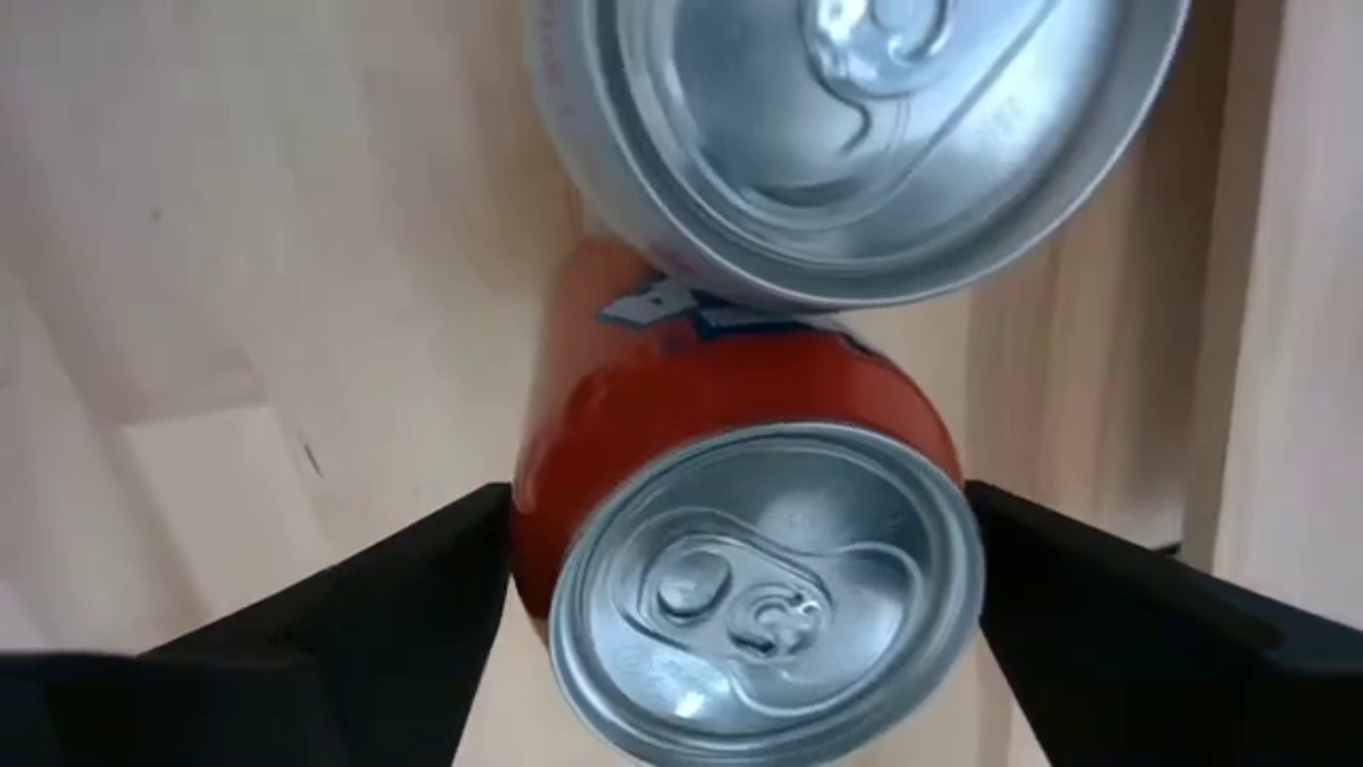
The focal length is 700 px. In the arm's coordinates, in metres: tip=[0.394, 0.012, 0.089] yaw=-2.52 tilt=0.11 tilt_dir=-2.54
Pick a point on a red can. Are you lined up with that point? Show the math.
Red can: at (746, 557)
Where the gripper would land: (745, 506)
Offset right in the picture ≈ -0.005 m
Offset up in the picture ≈ 0.007 m (measured parallel to the ground, though from here the point appears below the landing spot)
Picture right, in the arm's axes = (cos(yaw), sin(yaw)) = (cos(-2.52), sin(-2.52)) = (-0.813, -0.582)
Picture up, in the arm's axes = (-sin(yaw), cos(yaw)) = (0.582, -0.813)
Move = offset right · picture right + offset up · picture up = -0.005 · (-0.813, -0.582) + 0.007 · (0.582, -0.813) = (0.008, -0.003) m
New position = tip + move = (0.394, 0.012) + (0.008, -0.003) = (0.402, 0.009) m
Distance to move = √(0.008² + (-0.003)²) = 0.009 m
Lined up (within 0.02 m)? 0.009 < 0.02, so yes
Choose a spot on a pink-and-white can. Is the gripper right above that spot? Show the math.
Pink-and-white can: at (852, 107)
Where the gripper would land: (745, 506)
Offset right in the picture ≈ 0.008 m
Offset up in the picture ≈ 0.059 m
Picture right, in the arm's axes = (cos(yaw), sin(yaw)) = (cos(-2.52), sin(-2.52)) = (-0.813, -0.582)
Picture up, in the arm's axes = (-sin(yaw), cos(yaw)) = (0.582, -0.813)
Move = offset right · picture right + offset up · picture up = 0.008 · (-0.813, -0.582) + 0.059 · (0.582, -0.813) = (0.028, -0.053) m
New position = tip + move = (0.394, 0.012) + (0.028, -0.053) = (0.422, -0.041) m
Distance to move = √(0.028² + (-0.053)²) = 0.060 m
Lined up (within 0.02 m)? 0.060 ≥ 0.02, so no
